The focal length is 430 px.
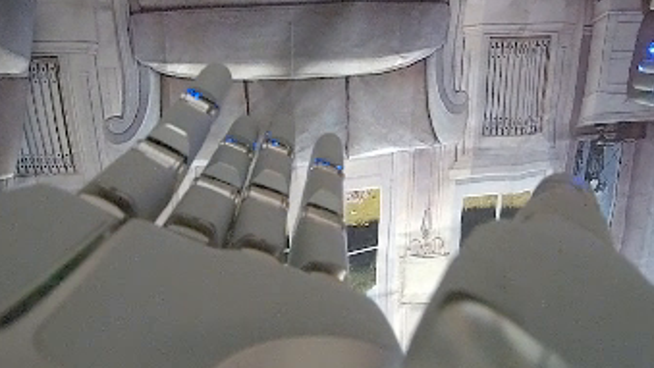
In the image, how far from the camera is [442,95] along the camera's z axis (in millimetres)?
844

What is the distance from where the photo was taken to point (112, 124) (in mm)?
742

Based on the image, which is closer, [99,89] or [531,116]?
[99,89]

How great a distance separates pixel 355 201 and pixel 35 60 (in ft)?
1.969

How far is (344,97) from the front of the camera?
0.784 metres

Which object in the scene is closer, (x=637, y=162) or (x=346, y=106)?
(x=346, y=106)

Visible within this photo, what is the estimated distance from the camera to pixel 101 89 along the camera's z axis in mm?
723

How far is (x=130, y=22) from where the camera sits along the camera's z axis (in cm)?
70.1

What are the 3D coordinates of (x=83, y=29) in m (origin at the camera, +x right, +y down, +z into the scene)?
(-0.399, -0.236, 0.691)

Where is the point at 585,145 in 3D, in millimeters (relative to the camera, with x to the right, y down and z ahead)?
(563, -80, 929)

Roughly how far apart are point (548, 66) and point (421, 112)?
28.6cm

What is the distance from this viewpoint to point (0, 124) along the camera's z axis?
2.211 ft

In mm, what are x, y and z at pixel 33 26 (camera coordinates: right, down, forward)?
(-470, -236, 675)

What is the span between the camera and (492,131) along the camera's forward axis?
892 mm

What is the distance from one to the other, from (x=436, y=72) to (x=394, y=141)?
15.0 centimetres

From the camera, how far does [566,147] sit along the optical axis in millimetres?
931

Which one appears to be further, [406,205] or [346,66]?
[406,205]

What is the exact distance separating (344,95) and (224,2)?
25.8cm

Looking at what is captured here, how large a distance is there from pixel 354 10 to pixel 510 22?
322 mm

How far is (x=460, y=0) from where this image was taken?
2.608ft
